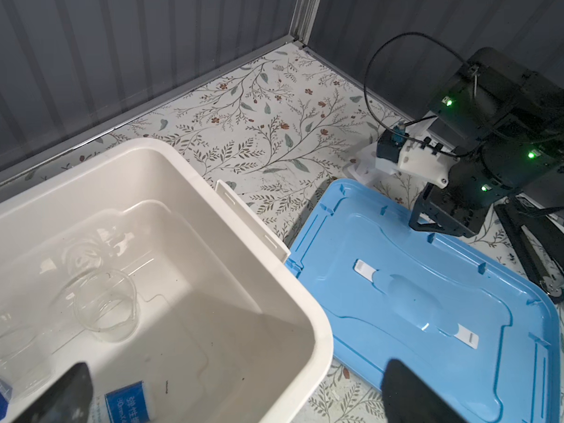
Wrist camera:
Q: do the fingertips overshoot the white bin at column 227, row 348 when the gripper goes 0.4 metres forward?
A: yes
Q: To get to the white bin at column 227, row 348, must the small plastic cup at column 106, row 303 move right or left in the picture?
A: right
